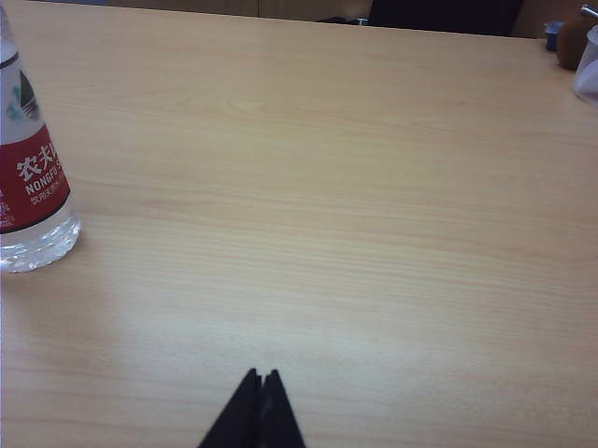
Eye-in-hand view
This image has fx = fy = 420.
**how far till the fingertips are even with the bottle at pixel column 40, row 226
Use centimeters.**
around 15.4 centimeters

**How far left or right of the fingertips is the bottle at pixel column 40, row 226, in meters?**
0.154 meters left

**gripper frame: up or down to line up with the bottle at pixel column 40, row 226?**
down

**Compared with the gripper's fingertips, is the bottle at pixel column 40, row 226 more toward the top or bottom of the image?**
top

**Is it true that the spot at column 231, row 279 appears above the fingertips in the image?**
yes

